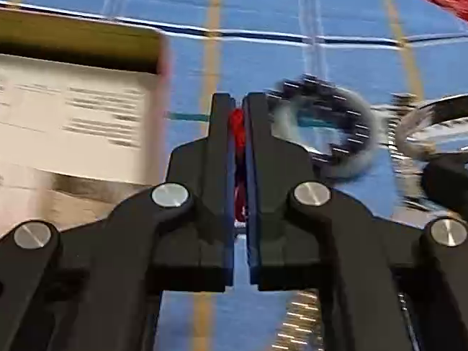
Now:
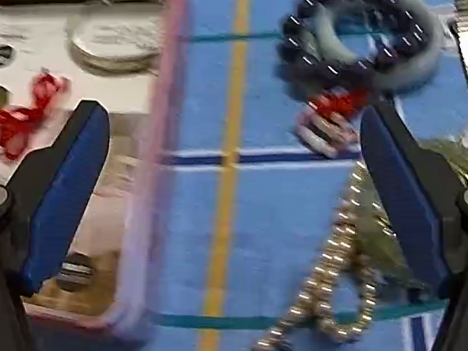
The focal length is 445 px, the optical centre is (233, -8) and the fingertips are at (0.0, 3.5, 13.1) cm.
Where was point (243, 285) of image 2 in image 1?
[224, 334]
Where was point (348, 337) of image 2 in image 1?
out of view
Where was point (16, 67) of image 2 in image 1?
out of view
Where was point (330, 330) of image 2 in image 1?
out of view
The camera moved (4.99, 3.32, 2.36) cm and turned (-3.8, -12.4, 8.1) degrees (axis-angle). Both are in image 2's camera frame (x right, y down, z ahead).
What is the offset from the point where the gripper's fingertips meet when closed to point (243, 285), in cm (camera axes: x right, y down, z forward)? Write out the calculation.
In image 1: (224, 334)
Lens distortion: too large to triangulate
Depth ≈ 14.6 cm
Right of the camera ≈ 0.4 cm
Down from the camera ≈ 11.4 cm
From the fingertips = (right, down, depth) − fingertips = (0.4, 11.4, 14.6) − (0.0, 3.5, 13.1) = (0.4, 7.9, 1.5) cm
If I closed now, would that point be between the fingertips? no
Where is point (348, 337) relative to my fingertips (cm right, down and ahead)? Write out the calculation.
In image 1: out of view, so can't triangulate
Depth ≈ 12.0 cm
Right of the camera ≈ 4.1 cm
Down from the camera ≈ 12.4 cm
From the fingertips = (right, down, depth) − fingertips = (4.1, 12.4, 12.0) − (0.0, 3.5, 13.1) = (4.1, 8.9, -1.1) cm
If I closed now, would that point be between the fingertips? no
